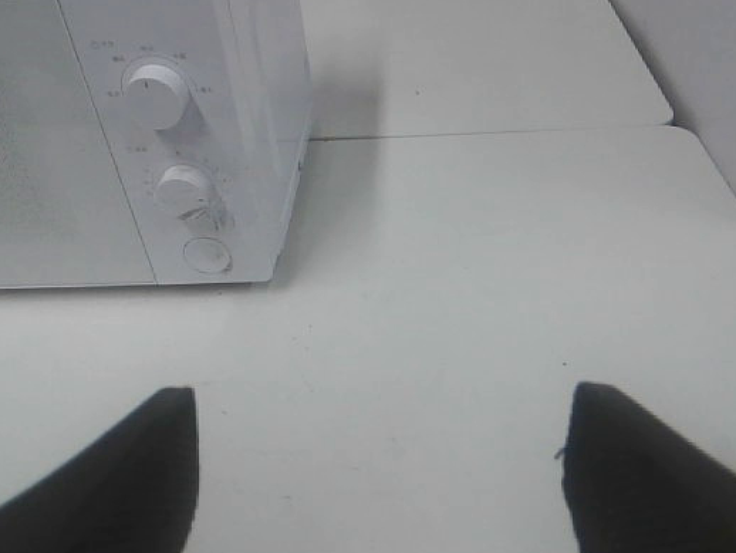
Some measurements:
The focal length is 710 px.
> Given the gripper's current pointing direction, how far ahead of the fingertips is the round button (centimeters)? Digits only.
40.7
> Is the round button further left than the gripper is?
Yes
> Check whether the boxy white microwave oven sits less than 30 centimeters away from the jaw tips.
No
